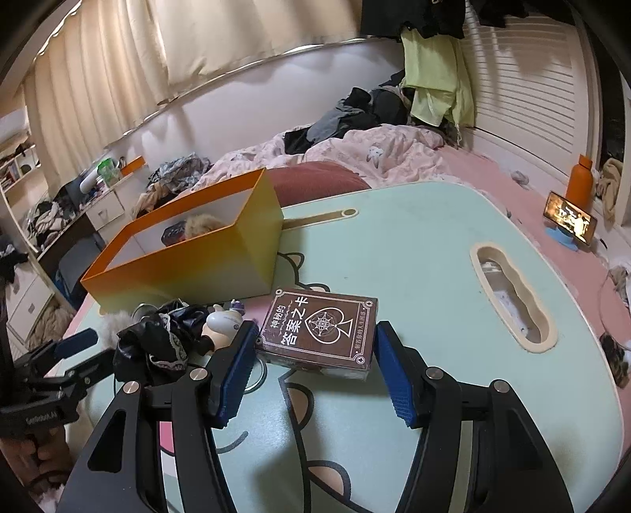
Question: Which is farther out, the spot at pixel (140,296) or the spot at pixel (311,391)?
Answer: The spot at pixel (140,296)

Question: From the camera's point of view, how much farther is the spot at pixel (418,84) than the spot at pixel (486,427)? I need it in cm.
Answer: About 67.7 cm

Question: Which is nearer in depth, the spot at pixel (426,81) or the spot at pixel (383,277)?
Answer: The spot at pixel (383,277)

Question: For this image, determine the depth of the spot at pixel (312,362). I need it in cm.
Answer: About 10.3 cm

